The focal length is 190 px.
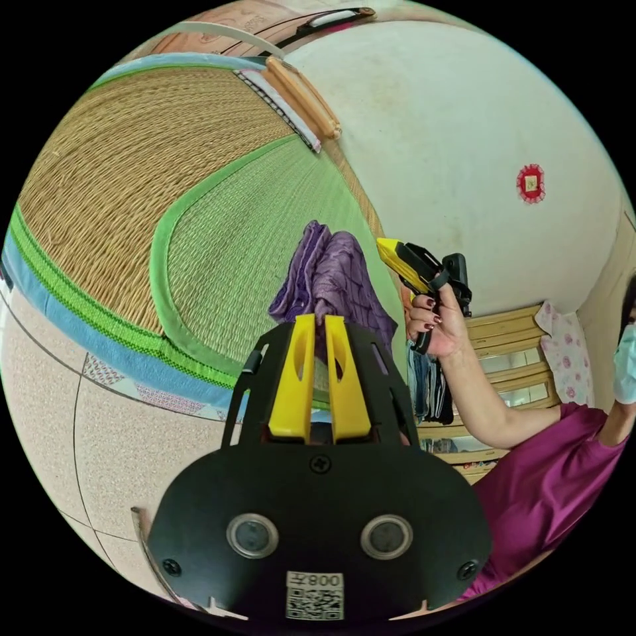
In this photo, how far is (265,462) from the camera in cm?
4.8

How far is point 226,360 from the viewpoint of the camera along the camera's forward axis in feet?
0.668

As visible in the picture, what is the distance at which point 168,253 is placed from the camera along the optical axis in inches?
6.18

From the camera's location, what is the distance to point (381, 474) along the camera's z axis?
4.4cm

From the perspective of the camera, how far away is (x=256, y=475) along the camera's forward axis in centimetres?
4.4

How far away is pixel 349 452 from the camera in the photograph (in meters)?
0.051

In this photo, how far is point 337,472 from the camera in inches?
1.80
